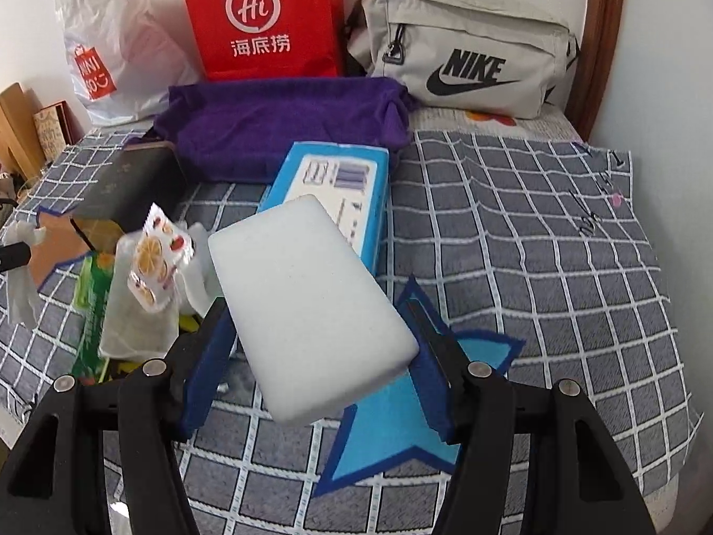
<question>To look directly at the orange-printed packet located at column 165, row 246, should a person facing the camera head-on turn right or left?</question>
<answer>Right</answer>
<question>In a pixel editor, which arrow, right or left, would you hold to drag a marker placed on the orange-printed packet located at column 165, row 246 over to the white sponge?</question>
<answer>Right</answer>
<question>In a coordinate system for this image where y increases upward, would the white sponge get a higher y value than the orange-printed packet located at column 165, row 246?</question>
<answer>No</answer>
